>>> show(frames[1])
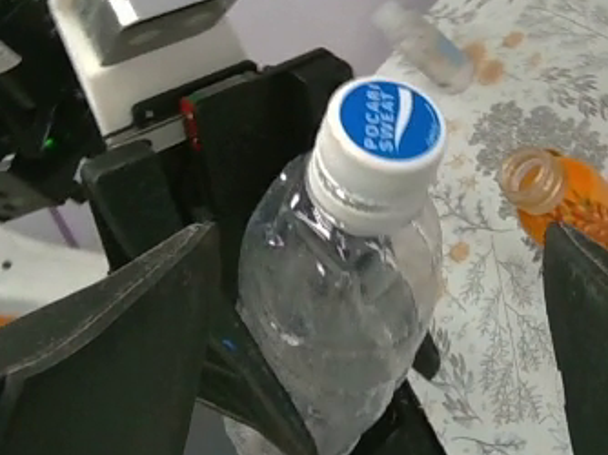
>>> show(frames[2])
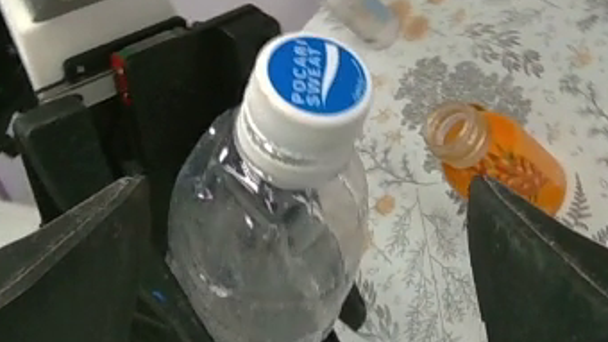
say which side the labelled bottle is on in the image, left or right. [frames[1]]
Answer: right
